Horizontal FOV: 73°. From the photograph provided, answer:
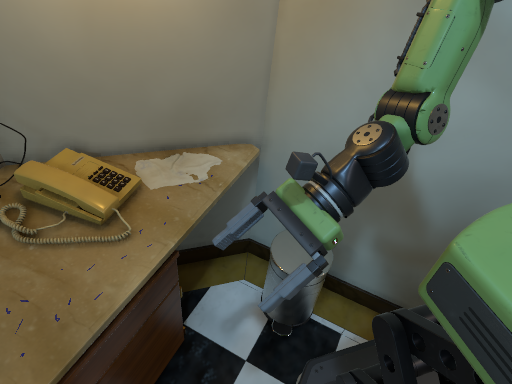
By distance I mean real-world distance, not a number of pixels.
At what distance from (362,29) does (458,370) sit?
653 millimetres

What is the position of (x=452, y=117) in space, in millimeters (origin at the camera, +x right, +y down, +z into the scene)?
(433, -164, 770)

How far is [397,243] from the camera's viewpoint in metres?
1.040

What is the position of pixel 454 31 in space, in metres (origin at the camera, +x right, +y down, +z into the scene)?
(0.221, -0.179, 0.389)

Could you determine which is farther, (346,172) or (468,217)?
(468,217)

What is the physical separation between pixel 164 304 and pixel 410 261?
724 mm

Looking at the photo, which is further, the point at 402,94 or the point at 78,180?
the point at 78,180

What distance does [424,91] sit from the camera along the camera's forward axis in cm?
41.7

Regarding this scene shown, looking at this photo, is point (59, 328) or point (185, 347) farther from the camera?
point (185, 347)

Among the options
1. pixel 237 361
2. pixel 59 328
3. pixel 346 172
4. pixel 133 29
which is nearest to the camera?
pixel 346 172

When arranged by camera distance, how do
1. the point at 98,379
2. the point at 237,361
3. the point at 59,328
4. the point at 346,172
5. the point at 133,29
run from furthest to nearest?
the point at 237,361 → the point at 133,29 → the point at 98,379 → the point at 59,328 → the point at 346,172

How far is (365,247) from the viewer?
1.107 metres

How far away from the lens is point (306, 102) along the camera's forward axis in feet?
2.981

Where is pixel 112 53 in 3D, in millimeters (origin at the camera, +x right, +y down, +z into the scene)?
(-314, -303, 764)

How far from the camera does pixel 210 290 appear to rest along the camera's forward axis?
124.8 cm

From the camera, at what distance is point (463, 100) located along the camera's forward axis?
0.741 meters

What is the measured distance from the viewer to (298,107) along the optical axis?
92.7cm

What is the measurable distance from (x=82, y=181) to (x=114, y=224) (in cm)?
11.5

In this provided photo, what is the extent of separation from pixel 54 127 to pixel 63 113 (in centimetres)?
4.6

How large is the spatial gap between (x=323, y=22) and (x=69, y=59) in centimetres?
55.8

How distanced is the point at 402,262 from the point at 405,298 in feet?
0.544

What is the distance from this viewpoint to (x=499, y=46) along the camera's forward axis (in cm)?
66.1

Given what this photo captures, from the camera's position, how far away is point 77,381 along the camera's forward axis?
602 millimetres
